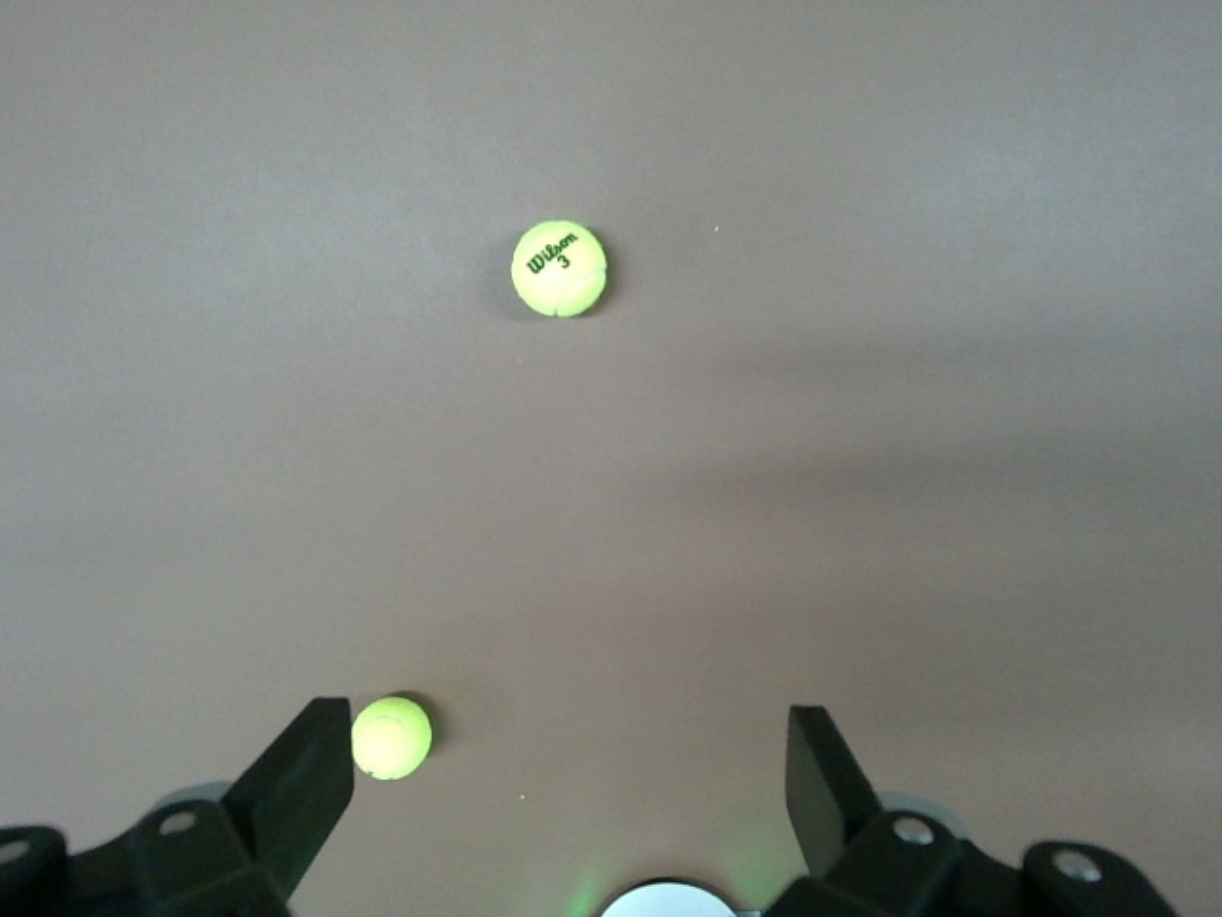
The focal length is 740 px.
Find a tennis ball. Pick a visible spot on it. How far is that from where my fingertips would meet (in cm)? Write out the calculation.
Where the fingertips would meet: pixel (570, 746), depth ≈ 16.4 cm
Tennis ball: pixel (558, 268), depth ≈ 51.5 cm
Ahead = object depth - fingertip depth = 51.5 - 16.4 = 35.1 cm
Right of the fingertips ≈ -3.0 cm
Down from the fingertips ≈ -20.0 cm
Straight-line distance = √(ahead² + right² + down²) = √(35.1² + (-3.0)² + (-20.0)²) = 40.5 cm
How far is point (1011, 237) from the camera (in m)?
0.567
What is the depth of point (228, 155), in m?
0.557
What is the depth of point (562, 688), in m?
0.662
